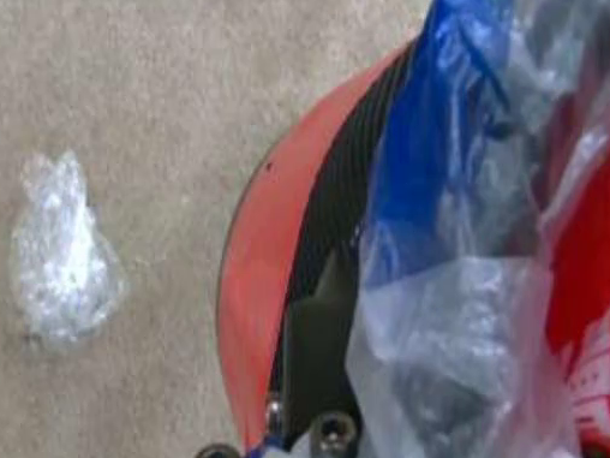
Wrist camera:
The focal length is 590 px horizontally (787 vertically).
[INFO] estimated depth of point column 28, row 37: 523 millimeters
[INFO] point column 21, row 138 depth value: 492 millimeters
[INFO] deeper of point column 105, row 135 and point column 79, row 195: point column 105, row 135
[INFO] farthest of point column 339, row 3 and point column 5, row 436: point column 339, row 3
